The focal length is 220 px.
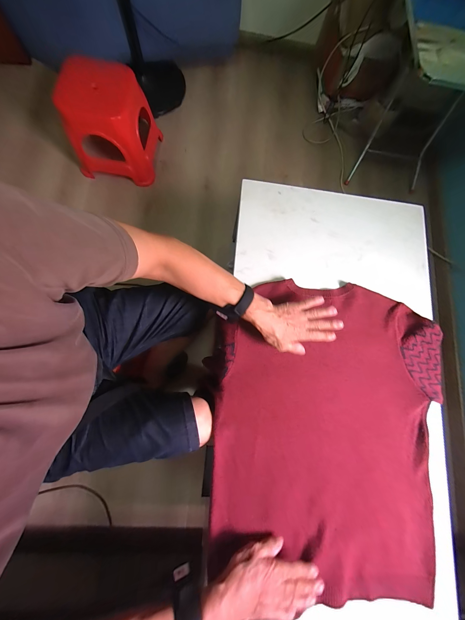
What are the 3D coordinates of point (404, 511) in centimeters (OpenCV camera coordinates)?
(34.4, 40.2, 44.0)

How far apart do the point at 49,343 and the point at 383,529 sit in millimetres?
661

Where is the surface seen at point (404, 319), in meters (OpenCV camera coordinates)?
(0.403, 0.023, 0.515)

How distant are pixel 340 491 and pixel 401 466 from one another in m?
0.143

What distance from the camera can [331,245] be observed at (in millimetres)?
552

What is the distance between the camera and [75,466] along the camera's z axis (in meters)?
0.400

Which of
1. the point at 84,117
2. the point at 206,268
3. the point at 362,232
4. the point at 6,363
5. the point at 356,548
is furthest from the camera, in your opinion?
the point at 84,117

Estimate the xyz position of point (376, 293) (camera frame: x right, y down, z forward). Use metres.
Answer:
(0.342, -0.038, 0.523)

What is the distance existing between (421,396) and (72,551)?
3.339 ft

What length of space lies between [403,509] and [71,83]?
57.74 inches

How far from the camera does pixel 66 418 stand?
316 mm

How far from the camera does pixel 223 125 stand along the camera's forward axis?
3.993 ft

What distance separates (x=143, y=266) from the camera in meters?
0.291

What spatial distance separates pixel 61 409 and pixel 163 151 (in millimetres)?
1111

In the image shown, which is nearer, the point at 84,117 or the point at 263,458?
the point at 263,458

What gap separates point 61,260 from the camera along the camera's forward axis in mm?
207

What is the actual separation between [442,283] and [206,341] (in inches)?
45.13

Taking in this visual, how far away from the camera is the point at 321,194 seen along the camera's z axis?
1.860 ft

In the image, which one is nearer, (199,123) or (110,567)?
(110,567)

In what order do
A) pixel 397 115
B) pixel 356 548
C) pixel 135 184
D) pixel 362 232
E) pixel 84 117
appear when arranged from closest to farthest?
pixel 356 548
pixel 362 232
pixel 84 117
pixel 135 184
pixel 397 115

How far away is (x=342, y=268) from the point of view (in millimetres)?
540

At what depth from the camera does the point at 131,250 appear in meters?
0.263

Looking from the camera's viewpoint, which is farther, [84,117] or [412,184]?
[412,184]
